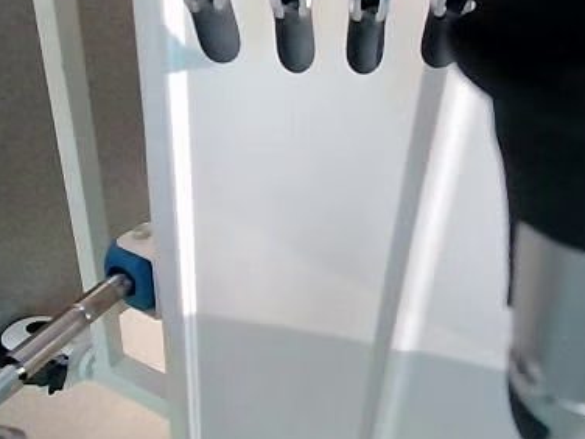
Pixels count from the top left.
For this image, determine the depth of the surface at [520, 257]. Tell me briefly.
Its depth is about 65 millimeters.
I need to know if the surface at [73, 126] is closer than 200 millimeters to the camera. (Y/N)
N
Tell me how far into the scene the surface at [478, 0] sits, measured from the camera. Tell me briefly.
Roughly 55 millimeters.
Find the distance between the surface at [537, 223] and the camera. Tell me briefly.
59 millimeters or so.
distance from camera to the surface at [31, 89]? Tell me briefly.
Roughly 656 millimeters from the viewpoint.
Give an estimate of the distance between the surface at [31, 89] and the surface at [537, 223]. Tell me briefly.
Straight line: 713 millimeters.
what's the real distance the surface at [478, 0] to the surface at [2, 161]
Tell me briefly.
It's about 704 millimeters.
